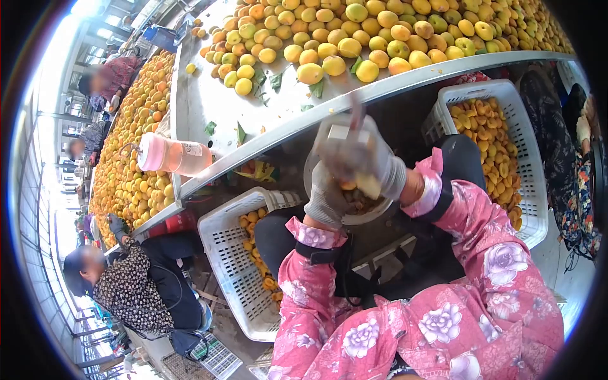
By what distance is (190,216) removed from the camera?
95.4 cm

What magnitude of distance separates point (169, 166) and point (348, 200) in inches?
15.04

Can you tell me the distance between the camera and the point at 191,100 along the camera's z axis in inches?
19.08

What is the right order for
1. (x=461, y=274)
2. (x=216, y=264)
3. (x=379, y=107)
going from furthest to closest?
(x=379, y=107)
(x=216, y=264)
(x=461, y=274)

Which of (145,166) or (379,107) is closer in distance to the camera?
(145,166)

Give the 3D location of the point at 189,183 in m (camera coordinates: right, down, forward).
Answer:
(-0.271, -0.007, 0.376)

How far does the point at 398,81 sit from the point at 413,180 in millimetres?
158

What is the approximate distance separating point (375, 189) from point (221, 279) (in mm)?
682

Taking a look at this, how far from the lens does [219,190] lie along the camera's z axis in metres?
0.813

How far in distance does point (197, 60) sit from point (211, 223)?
627 millimetres

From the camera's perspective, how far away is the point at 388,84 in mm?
246

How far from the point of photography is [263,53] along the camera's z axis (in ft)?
1.153

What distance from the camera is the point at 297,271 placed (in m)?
0.288

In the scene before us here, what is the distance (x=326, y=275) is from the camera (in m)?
0.293

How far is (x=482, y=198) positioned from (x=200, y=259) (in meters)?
1.309

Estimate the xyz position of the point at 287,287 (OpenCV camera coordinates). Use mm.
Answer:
(-39, 167, 290)

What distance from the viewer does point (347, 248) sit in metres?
0.313

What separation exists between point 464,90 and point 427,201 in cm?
44.0

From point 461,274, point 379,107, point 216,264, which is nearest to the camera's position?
point 461,274

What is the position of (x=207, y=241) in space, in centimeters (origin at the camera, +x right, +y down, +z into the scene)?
(-39.1, 20.7, 64.6)

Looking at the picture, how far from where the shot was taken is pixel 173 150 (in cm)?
36.6

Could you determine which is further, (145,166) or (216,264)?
(216,264)
